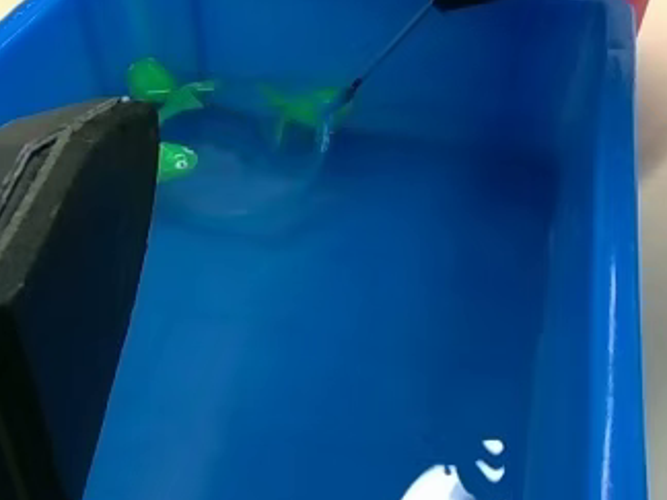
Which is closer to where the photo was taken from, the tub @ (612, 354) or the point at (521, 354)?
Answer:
The tub @ (612, 354)
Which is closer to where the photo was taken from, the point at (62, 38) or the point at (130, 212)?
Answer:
The point at (130, 212)
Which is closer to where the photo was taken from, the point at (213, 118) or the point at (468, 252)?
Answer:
The point at (468, 252)
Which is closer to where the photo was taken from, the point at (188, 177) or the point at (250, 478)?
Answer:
The point at (250, 478)
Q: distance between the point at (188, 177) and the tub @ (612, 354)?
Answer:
About 0.192 metres
